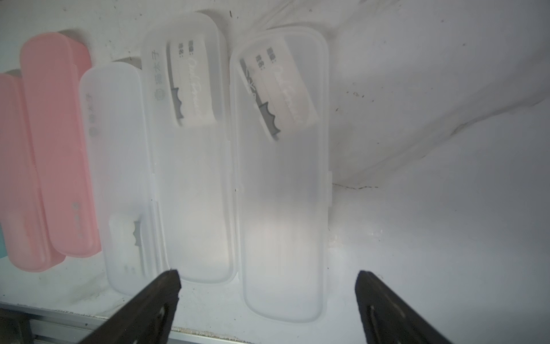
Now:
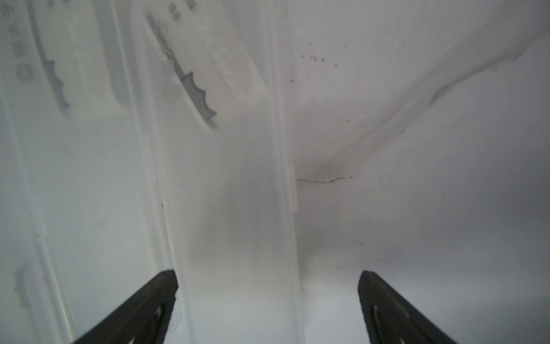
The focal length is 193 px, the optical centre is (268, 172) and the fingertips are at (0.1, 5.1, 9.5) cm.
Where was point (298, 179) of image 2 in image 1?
[334, 184]
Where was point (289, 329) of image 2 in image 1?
[315, 297]
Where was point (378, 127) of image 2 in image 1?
[402, 150]
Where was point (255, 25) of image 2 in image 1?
[315, 72]
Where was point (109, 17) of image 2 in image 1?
[216, 62]
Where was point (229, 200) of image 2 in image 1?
[281, 193]
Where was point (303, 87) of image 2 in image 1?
[345, 115]
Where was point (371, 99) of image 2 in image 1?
[399, 128]
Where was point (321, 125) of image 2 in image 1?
[357, 145]
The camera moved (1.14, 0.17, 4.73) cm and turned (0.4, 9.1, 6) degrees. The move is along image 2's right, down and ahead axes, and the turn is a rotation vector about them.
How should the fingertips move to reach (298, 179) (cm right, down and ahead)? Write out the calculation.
In image 1: (334, 184)
Lens distortion: small
With the camera's turn undone = (334, 184) rotated by (-0.4, -9.1, -6) degrees = (302, 180)
Disparity in x = 302 - 298 = 4 px, too small to triangulate
Estimated depth ≈ 11.7 cm
Right of the camera = (x - centre x) * depth / focal length = (298 - 268) * 11.7 / 193 = 1.8 cm
Down from the camera = (y - centre y) * depth / focal length = (179 - 172) * 11.7 / 193 = 0.4 cm
From the fingertips = (right, down, depth) - fingertips = (1.8, 0.4, 11.7) - (0.1, 5.1, 9.5) = (1.7, -4.7, 2.2) cm
Between the fingers? no
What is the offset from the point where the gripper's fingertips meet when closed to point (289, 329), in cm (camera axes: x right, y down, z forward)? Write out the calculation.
In image 1: (315, 297)
Lens distortion: small
With the camera's turn undone = (315, 297) rotated by (-0.4, -9.1, -6) degrees = (296, 291)
Disparity in y = 291 - 329 = -38 px
Pixels from centre = 291 - 172 = 119 px
Depth = (focal length * move down - pixels from centre * move ahead) / disparity = (193 * 0.17 - 119 * 4.73) / (-38) = (32.81 - 562.87) / (-38) = -530.06 / (-38) = 13.9 cm
Right of the camera ≈ 1.5 cm
Down from the camera ≈ 10.6 cm
From the fingertips = (right, down, depth) - fingertips = (1.5, 10.6, 13.9) - (0.1, 5.1, 9.5) = (1.4, 5.5, 4.4) cm
Between the fingers? no
